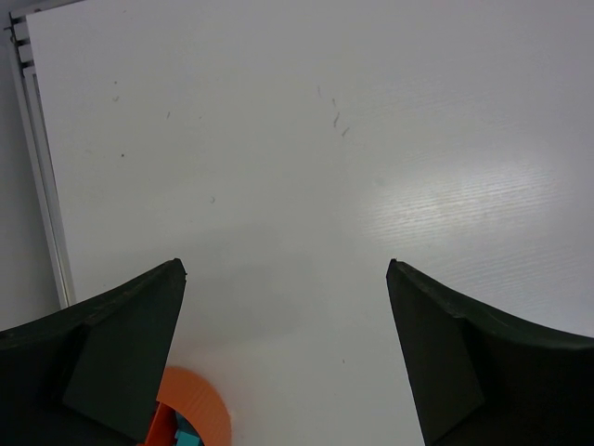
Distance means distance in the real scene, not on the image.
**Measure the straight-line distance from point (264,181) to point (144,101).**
0.176 metres

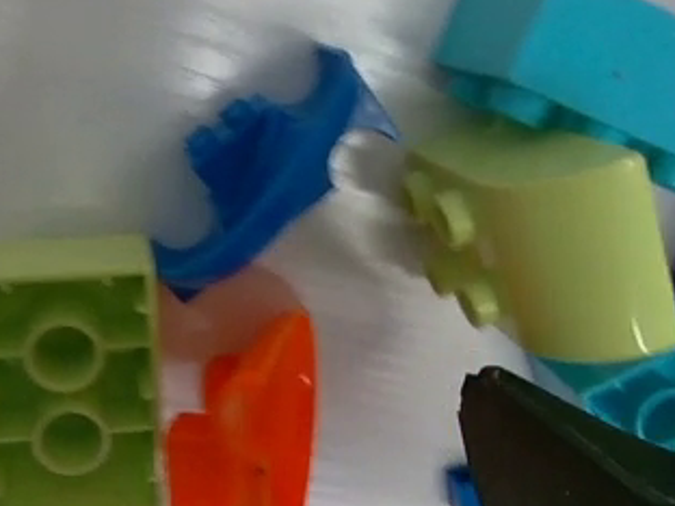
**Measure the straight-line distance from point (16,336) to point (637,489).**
0.096 metres

